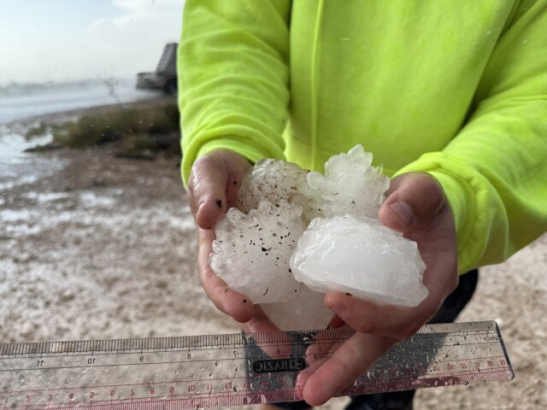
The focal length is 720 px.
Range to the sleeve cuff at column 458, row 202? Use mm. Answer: The camera is 461mm from the sleeve cuff at column 458, row 202.
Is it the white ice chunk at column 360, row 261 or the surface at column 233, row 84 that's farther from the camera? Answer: The surface at column 233, row 84 is the farther one.
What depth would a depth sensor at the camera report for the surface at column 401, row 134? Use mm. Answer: About 559mm.
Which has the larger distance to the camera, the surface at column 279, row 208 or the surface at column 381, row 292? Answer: The surface at column 279, row 208 lies farther out.
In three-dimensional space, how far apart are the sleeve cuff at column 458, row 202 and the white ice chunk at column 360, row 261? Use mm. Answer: Somewhere around 85mm.
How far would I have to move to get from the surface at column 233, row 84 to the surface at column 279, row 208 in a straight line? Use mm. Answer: 132mm or so.
